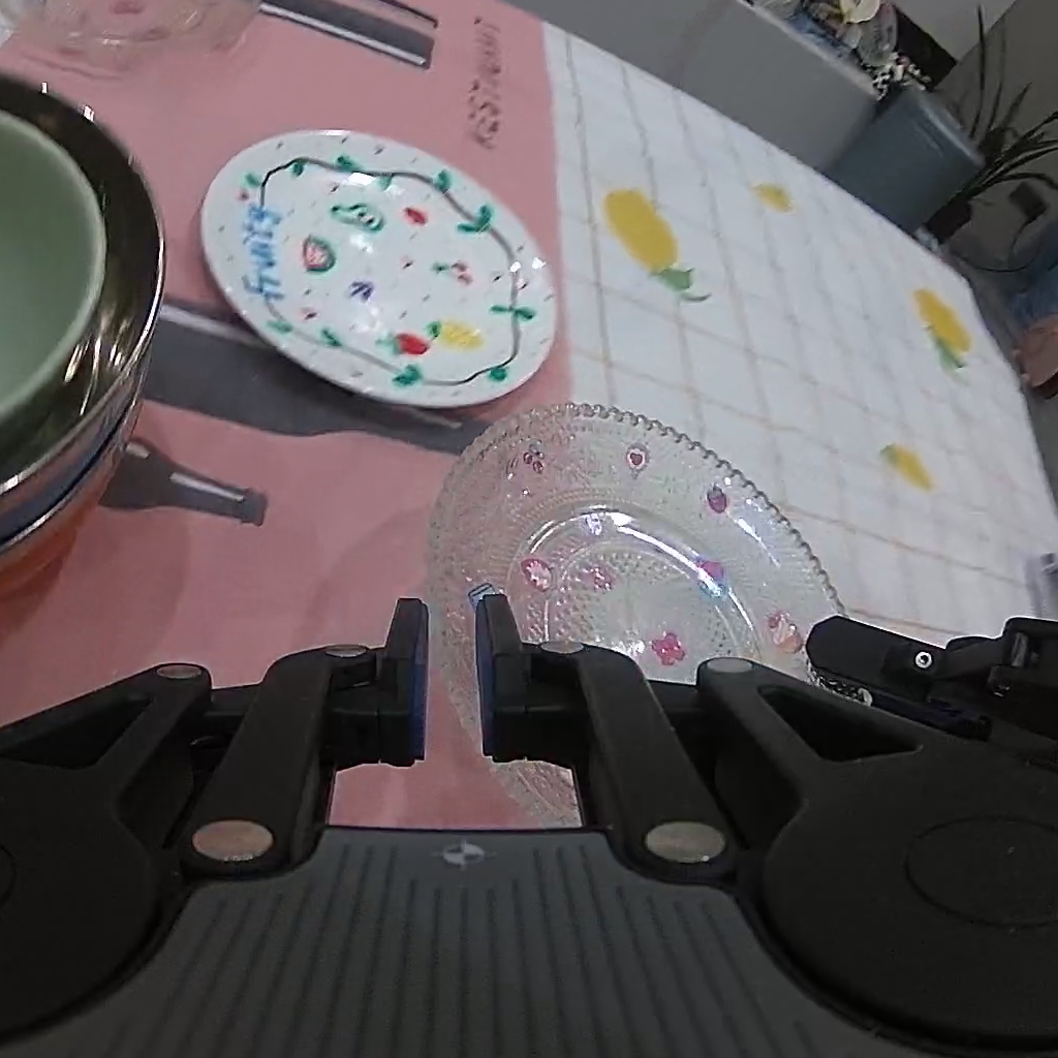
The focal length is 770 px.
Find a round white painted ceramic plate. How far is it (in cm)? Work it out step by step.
Position in the image: (385, 272)
Opposite edges: (205, 200), (553, 335)
Apparent size = √((553 − 205)² + (335 − 200)²) = 373 px
Actual size ≈ 14.6 cm
Distance = focal length × actual size / apparent size = 770 × 14.6 / 373 = 30.1 cm
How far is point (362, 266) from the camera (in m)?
0.29
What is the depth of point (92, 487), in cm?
14.2
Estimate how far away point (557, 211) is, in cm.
38.3
